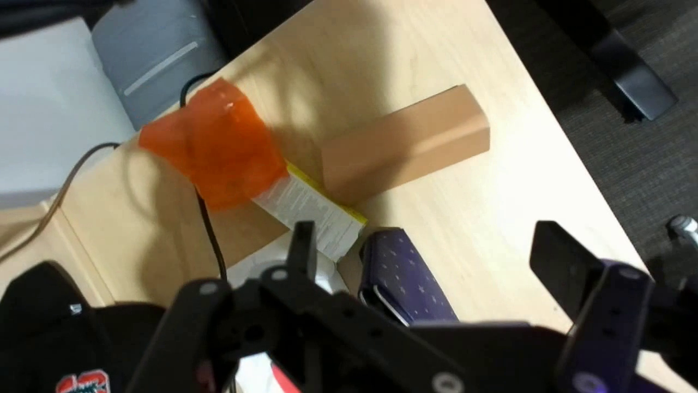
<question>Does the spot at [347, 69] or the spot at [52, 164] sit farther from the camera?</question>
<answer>the spot at [52, 164]</answer>
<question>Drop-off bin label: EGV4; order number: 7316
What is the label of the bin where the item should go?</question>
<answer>The item should go in the bin labelled EGV4.</answer>
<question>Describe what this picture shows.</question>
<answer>A light wooden table seen from above holds a brown cardboard box, a crinkled orange item, a white and yellow box and a dark blue patterned case, with black gripper parts in the foreground.</answer>
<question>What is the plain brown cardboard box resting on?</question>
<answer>A light wooden tabletop.</answer>
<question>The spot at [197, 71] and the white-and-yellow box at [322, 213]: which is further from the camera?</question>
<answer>the spot at [197, 71]</answer>
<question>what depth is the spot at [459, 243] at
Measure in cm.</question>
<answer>43.0 centimeters</answer>
